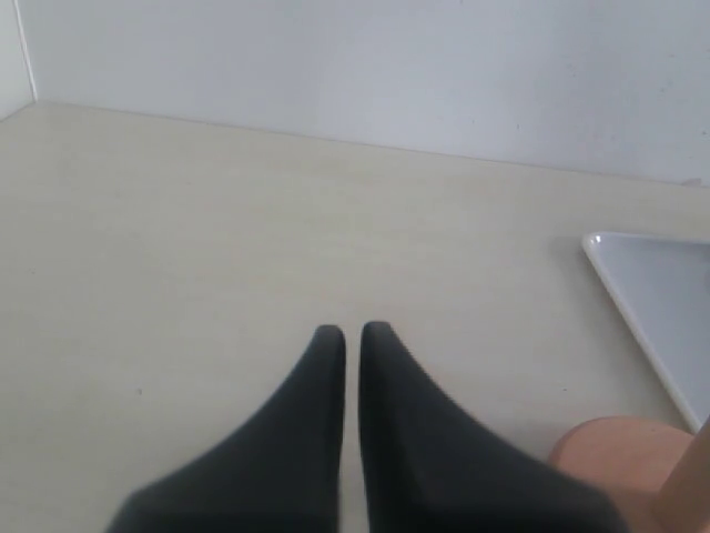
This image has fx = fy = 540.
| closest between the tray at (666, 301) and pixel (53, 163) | The tray at (666, 301). |
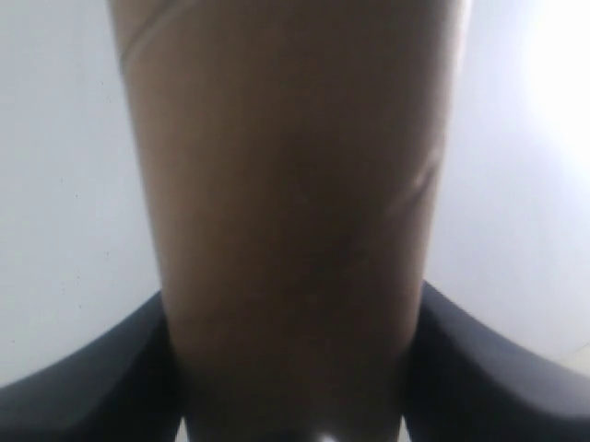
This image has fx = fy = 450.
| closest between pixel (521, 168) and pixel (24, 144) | Pixel (24, 144). |
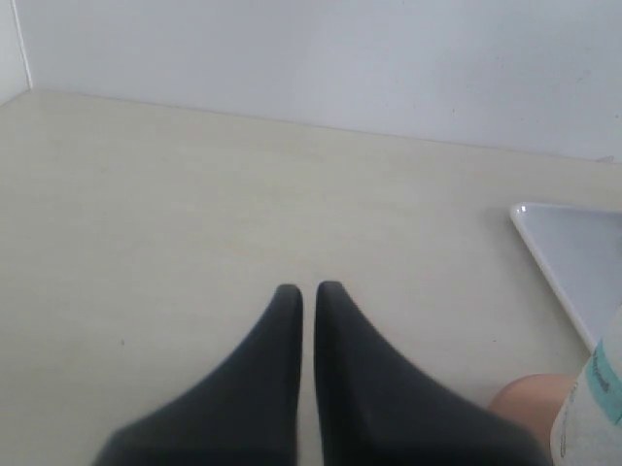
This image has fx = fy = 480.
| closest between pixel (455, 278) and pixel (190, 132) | Pixel (455, 278). |
